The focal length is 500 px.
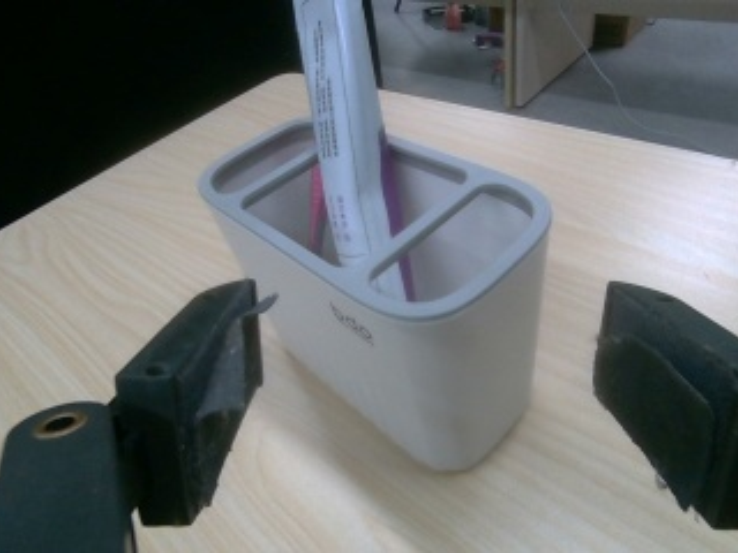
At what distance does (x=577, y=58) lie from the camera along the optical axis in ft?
6.256

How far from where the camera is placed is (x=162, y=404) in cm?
6.6

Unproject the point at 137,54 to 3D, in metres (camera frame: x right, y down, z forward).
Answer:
(-0.286, -0.275, 0.624)

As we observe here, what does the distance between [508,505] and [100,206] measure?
42.5cm

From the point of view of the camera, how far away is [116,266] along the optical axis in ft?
1.272

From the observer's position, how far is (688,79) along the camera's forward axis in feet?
5.479

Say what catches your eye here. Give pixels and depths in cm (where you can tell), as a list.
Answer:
- white tube [340, 127]: 20.8 cm
- pink stick [397, 220]
- white holder [390, 346]: 16.4 cm

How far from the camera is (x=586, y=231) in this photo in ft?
1.062

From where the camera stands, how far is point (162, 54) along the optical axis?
0.647 metres

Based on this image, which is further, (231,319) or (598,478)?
(598,478)

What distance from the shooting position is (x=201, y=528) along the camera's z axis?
0.230 m

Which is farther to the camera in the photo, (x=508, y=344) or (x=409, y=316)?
(x=508, y=344)

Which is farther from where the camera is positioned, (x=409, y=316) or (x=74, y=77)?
(x=74, y=77)

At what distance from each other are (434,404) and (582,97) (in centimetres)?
180.9

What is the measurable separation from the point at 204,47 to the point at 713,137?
142.3 centimetres

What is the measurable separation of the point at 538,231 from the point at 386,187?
0.084 metres

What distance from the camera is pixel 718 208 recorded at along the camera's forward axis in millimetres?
317

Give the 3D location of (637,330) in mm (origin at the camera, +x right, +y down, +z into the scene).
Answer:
(47, 9, 86)
